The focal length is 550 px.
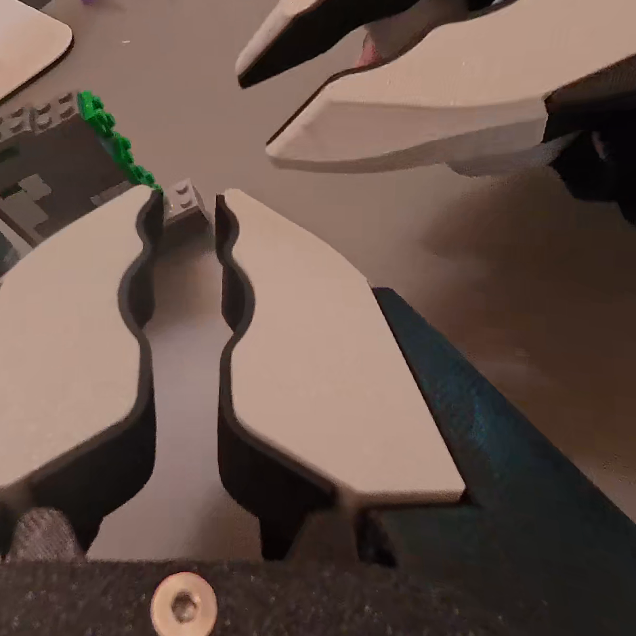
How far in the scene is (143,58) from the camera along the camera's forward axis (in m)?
0.282

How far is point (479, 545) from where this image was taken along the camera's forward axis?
0.224 feet

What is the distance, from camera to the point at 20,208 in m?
0.168

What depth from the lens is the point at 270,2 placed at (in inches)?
11.46

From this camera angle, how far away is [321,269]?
0.102 m

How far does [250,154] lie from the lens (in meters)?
0.234

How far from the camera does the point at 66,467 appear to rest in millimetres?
63

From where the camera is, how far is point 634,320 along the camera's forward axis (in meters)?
0.182

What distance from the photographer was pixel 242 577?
0.182 ft
